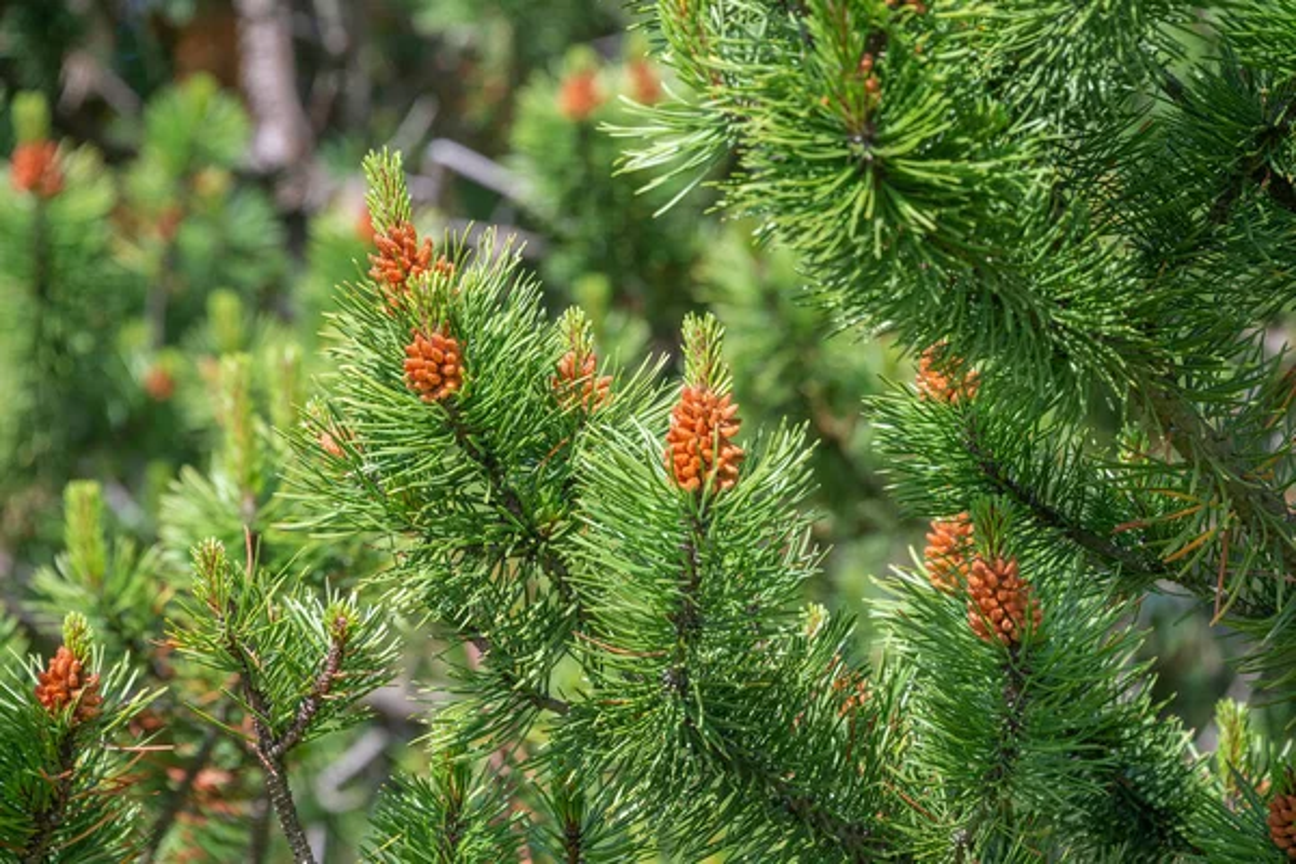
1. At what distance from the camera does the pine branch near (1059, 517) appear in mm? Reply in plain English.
That's 870 mm.
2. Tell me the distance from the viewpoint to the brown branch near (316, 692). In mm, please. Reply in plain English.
Close to 828 mm.
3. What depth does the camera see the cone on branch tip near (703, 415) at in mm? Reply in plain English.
That's 756 mm.
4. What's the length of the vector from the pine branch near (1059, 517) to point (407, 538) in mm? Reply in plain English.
About 257 mm.
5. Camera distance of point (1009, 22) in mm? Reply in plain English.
Depth: 782 mm.
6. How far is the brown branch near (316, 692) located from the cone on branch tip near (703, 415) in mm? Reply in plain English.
The distance is about 192 mm.
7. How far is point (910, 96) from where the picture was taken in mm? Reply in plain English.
Roughly 721 mm from the viewpoint.
